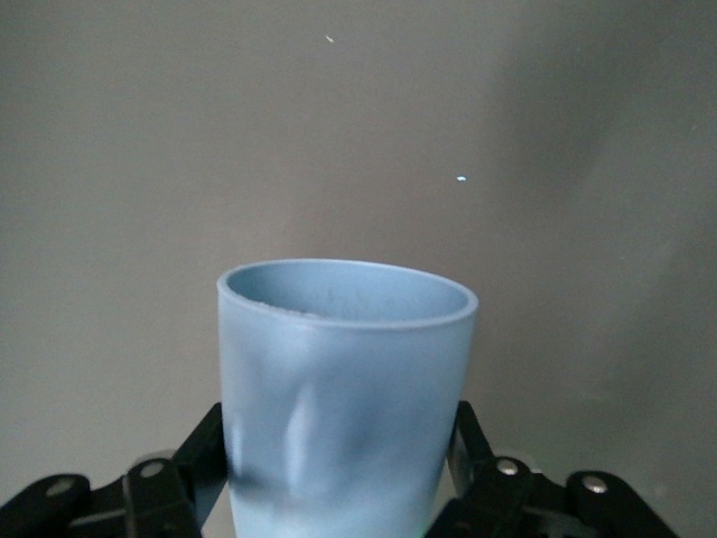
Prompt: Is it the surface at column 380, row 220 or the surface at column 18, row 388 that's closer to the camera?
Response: The surface at column 380, row 220

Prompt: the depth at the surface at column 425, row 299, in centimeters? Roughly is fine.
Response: 19 cm

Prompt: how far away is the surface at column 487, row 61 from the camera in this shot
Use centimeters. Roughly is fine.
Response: 35 cm

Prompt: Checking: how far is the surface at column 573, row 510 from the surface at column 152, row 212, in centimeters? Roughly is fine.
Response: 43 cm

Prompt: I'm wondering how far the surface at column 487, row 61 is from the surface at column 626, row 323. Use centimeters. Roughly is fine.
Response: 28 cm

